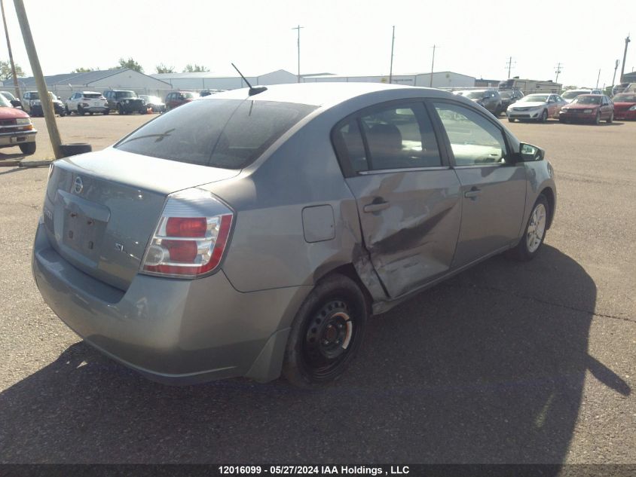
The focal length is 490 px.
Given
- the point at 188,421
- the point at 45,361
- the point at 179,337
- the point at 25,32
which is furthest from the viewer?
the point at 25,32

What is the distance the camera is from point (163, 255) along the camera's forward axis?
219 cm

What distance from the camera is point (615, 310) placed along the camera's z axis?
12.8 feet

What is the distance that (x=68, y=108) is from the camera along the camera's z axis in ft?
121

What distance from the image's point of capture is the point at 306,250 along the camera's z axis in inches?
97.7

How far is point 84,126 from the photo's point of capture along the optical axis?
23.2 meters

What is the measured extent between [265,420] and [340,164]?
1.44m

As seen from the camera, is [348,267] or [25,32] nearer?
[348,267]

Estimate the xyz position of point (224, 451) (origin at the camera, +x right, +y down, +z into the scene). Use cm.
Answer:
(-45, 102, 236)

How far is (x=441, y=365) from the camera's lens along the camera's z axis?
3.11 metres

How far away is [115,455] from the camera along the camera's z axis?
2304 mm

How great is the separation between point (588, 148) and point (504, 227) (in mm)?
12957

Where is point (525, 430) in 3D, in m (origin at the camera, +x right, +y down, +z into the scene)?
(1.06, 0.99, 2.52)

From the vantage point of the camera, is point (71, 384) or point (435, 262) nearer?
point (71, 384)

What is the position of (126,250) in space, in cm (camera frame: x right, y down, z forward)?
(-89, 6, 230)

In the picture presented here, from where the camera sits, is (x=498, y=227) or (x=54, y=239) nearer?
(x=54, y=239)

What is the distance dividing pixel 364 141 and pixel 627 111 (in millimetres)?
32466

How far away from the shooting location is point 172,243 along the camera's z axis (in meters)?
2.18

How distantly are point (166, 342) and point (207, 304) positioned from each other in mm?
244

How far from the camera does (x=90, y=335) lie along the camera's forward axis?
2464mm

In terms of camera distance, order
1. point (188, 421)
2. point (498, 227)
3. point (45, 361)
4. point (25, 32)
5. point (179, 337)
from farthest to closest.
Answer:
point (25, 32) → point (498, 227) → point (45, 361) → point (188, 421) → point (179, 337)

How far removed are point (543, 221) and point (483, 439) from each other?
3.21 m

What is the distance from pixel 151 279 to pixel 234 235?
1.39 feet
